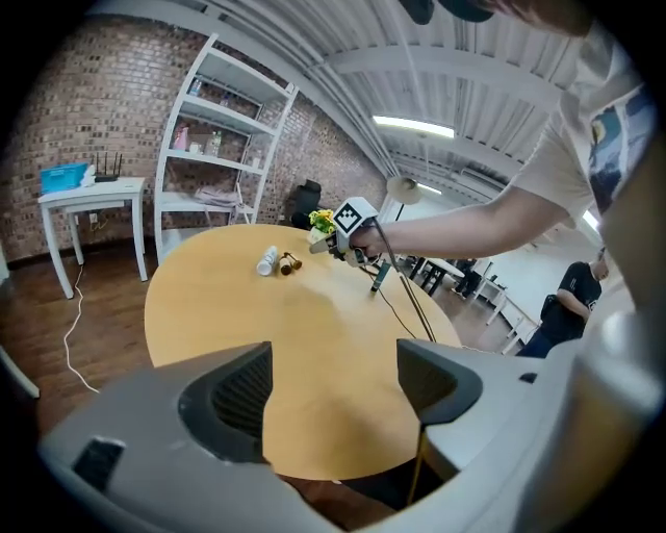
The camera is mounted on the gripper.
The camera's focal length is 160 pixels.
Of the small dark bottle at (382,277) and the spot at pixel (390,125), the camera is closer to the small dark bottle at (382,277).
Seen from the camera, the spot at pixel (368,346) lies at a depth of thirty-one centimetres.
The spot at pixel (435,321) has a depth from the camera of fifty centimetres.
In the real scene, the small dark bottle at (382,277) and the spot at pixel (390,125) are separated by three hundred sixty-three centimetres, point to point.
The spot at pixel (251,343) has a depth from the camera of twenty-two centimetres.
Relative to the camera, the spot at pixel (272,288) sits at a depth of thirty-seven centimetres.
